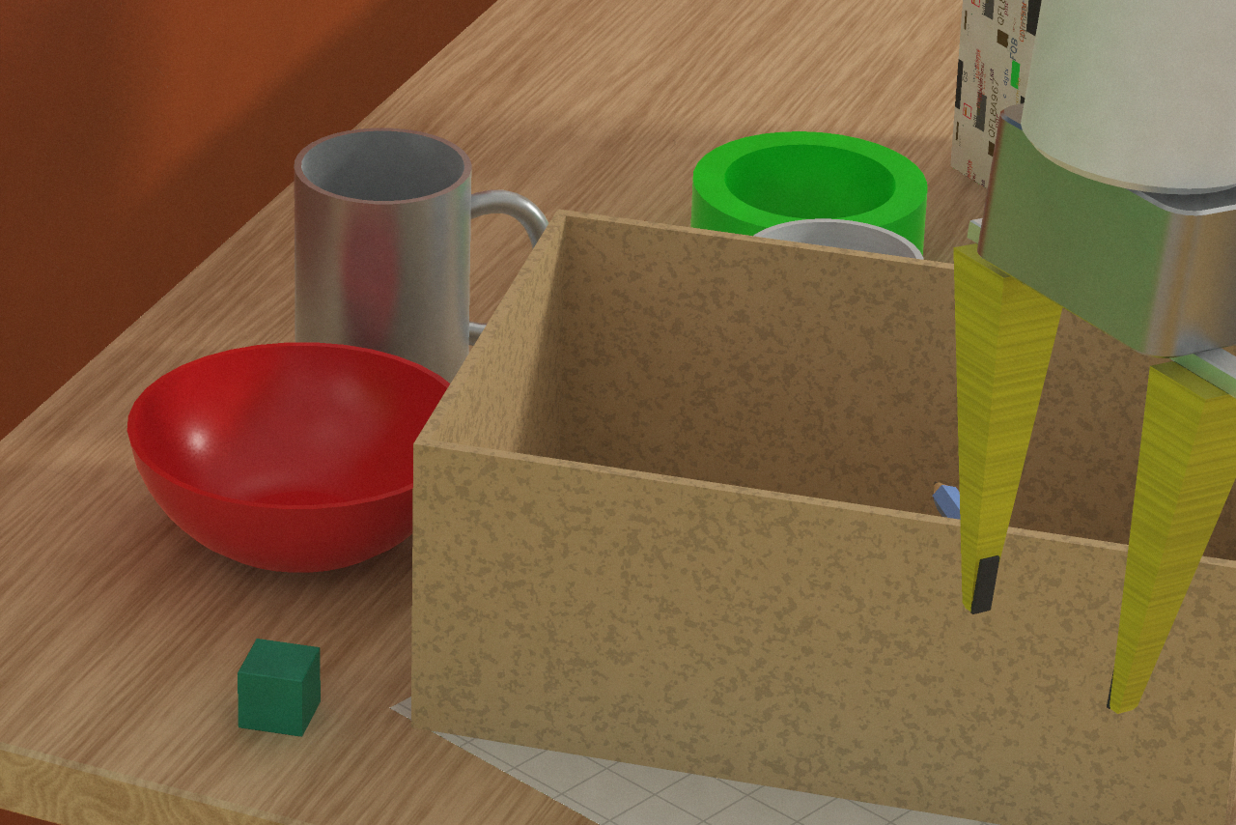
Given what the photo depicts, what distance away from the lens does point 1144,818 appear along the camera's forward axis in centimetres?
152.5

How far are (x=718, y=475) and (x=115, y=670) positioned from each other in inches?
10.55

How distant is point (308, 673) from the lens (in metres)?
1.574

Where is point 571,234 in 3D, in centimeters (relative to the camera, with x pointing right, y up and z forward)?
(-1.9, 7.1, 169.7)

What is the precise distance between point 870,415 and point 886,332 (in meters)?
0.038

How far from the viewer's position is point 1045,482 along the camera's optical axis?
169.6 cm

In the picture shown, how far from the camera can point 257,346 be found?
1.739 meters

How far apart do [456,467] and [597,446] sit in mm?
217

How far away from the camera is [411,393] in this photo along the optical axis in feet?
5.677

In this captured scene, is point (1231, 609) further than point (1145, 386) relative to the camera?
No

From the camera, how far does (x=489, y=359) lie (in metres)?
1.601

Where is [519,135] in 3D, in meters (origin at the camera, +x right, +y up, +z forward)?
(-0.047, 0.132, 2.041)

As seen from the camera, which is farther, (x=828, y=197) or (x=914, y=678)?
(x=828, y=197)

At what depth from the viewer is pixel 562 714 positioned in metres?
1.566

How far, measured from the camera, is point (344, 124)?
2.296m

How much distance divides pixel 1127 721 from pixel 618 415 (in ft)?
1.000
